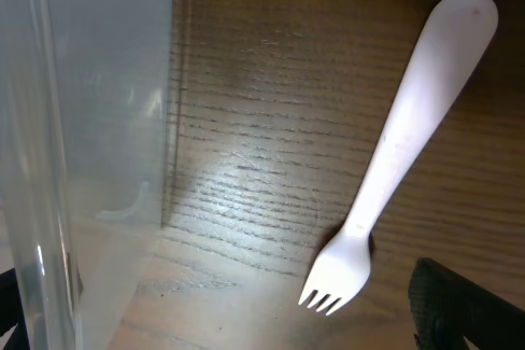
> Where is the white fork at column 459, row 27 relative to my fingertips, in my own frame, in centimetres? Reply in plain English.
Should be 7.6 cm to the right, 6.1 cm up and 5.6 cm forward.
